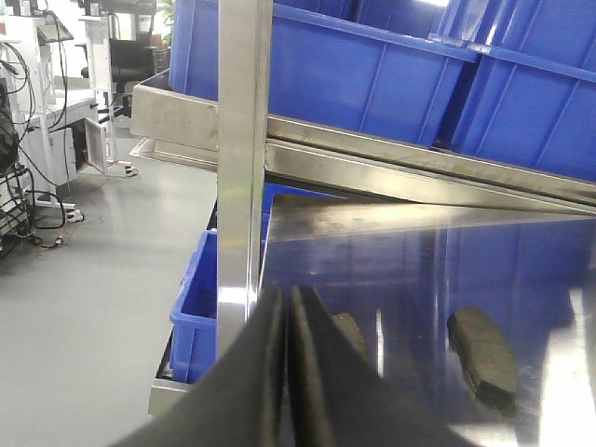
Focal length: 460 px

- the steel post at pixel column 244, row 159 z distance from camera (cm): 64.7
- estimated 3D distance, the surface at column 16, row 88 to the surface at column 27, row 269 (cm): 76.2
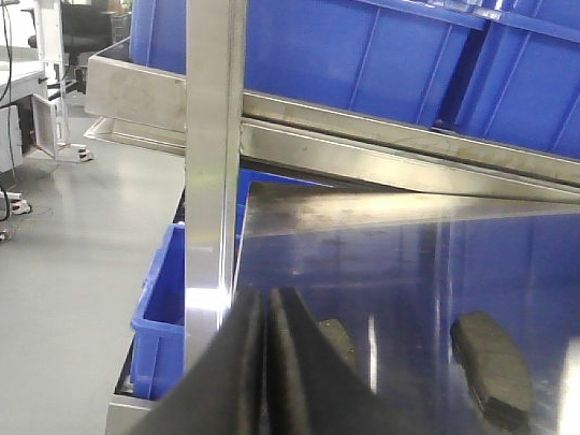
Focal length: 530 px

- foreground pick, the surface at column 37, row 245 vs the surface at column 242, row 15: surface at column 242, row 15
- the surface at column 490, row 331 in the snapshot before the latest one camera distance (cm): 39.1
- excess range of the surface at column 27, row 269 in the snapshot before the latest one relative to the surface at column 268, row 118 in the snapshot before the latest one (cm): 120.2
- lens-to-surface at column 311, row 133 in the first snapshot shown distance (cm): 66.3
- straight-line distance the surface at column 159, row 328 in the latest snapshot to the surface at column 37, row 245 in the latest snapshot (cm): 139.8
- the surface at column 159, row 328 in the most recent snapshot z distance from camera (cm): 82.1
